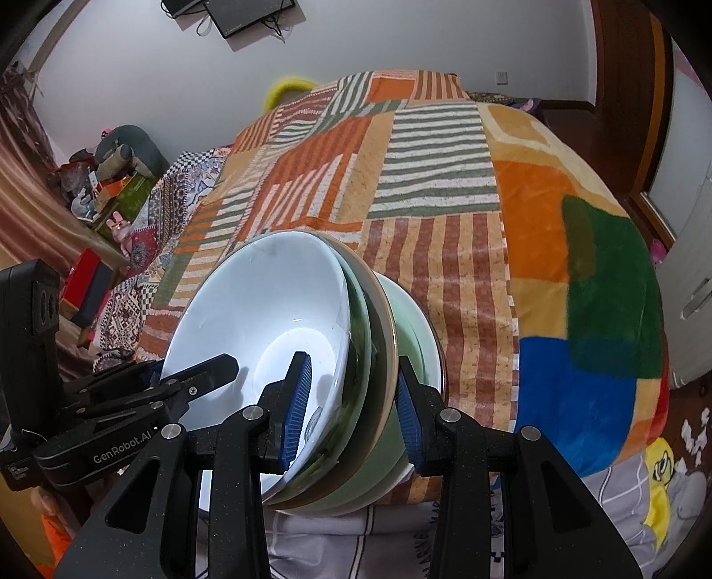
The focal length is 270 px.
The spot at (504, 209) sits 202 mm from the camera.
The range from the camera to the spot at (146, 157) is 1158 mm.
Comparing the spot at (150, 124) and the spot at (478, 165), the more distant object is the spot at (150, 124).
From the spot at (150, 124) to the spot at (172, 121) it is 170 mm.
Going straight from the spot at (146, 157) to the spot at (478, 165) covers 1770 mm.
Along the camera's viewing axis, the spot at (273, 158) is 481 mm out.
